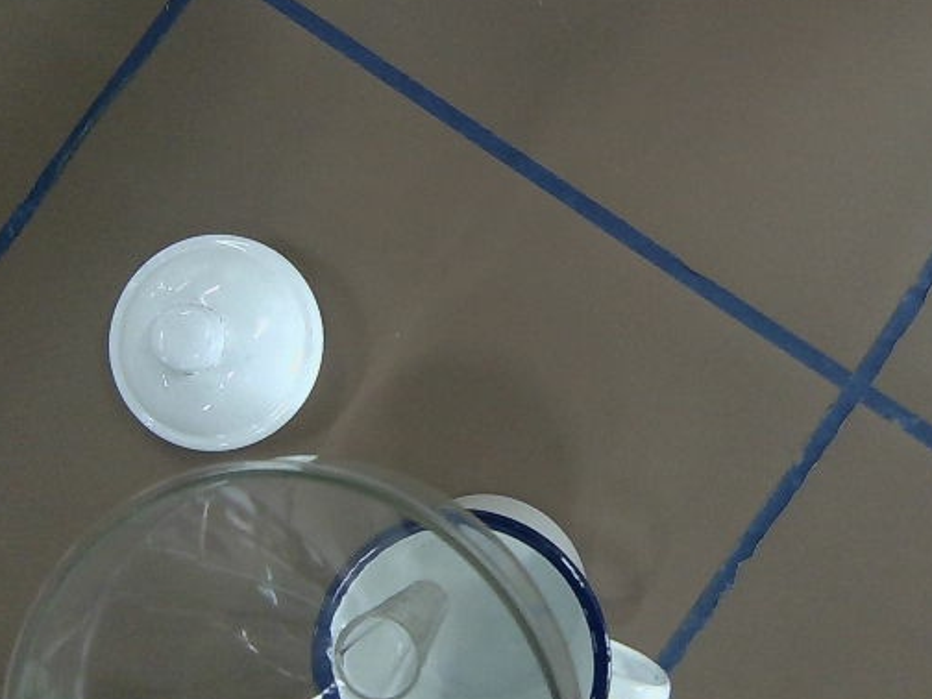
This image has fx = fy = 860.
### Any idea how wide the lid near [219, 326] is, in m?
About 0.106 m, judging by the image.

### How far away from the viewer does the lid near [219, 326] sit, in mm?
Estimated at 408 mm.

